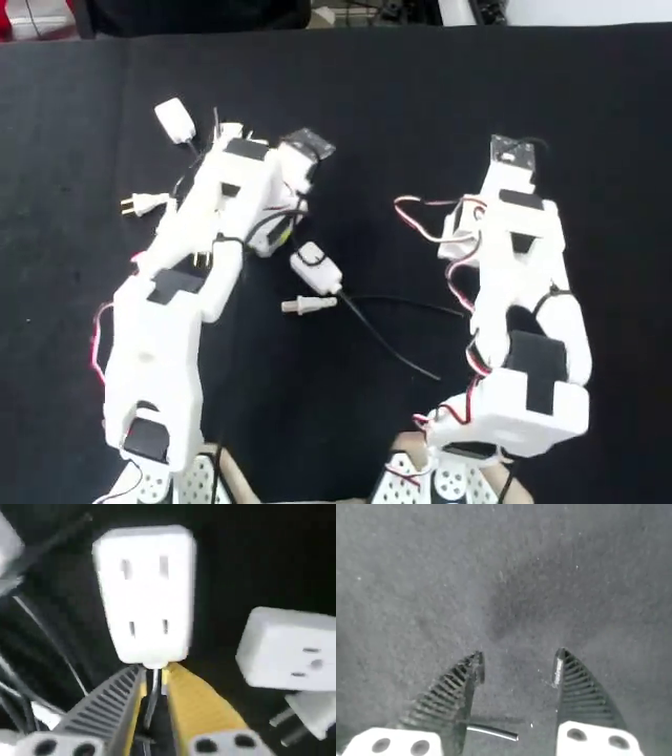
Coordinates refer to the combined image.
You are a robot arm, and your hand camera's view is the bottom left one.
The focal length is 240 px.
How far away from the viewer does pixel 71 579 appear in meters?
0.088

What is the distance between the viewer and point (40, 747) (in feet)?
0.231

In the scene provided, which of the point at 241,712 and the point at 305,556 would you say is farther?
the point at 241,712

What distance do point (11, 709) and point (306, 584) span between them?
0.144 meters

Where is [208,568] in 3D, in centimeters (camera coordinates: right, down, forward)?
(1.7, -2.1, 8.7)

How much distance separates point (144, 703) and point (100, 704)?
3.8 cm

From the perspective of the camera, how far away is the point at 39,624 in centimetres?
9.4

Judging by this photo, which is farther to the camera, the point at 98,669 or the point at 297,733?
the point at 297,733

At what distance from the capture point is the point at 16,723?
0.124 m

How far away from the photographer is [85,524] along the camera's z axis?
78mm

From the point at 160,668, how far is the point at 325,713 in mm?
73

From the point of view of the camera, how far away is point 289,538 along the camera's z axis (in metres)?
0.081

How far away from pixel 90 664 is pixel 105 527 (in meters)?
0.060

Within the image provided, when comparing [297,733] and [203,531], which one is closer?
[203,531]

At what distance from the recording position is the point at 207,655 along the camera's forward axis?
10.8 cm

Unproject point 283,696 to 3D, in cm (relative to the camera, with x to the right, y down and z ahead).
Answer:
(6.1, 3.5, 12.2)

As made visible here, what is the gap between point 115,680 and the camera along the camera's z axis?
103 millimetres

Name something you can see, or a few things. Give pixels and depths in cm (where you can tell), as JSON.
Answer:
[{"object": "thin cord", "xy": [153, 688]}, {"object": "two-socket outlet block", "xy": [144, 593], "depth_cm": 8.4}, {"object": "grounded outlet block", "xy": [290, 648], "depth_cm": 8.5}]
